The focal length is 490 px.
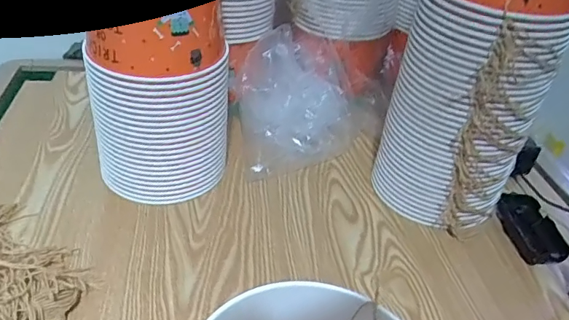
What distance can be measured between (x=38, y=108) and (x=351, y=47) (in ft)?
1.64

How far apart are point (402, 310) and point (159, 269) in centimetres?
26.5

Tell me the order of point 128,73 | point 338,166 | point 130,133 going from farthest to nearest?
point 338,166
point 130,133
point 128,73

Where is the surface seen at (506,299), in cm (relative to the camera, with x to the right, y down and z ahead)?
(24.8, 15.6, 55.3)

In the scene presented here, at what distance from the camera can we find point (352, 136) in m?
0.78

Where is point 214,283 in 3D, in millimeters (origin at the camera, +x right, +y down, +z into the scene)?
(-75, 133, 523)

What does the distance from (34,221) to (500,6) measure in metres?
0.55

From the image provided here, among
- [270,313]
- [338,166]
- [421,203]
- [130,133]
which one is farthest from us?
[338,166]

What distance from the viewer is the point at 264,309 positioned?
35.1cm

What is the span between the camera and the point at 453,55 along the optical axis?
0.53 m

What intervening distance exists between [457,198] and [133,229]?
1.277 feet

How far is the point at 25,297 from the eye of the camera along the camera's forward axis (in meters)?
0.44

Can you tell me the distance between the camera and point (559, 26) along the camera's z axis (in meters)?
0.49

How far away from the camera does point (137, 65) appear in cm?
50.6

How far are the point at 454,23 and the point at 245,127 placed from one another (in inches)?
12.49

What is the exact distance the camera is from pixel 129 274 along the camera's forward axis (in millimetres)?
519

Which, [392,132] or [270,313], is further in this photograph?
[392,132]

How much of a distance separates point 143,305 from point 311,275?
18.5 cm

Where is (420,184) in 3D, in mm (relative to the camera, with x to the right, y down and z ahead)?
(171, 30, 622)

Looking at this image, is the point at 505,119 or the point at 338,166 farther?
the point at 338,166

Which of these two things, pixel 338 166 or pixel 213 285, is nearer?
pixel 213 285

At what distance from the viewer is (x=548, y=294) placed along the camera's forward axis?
0.57m

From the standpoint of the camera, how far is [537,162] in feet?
2.60
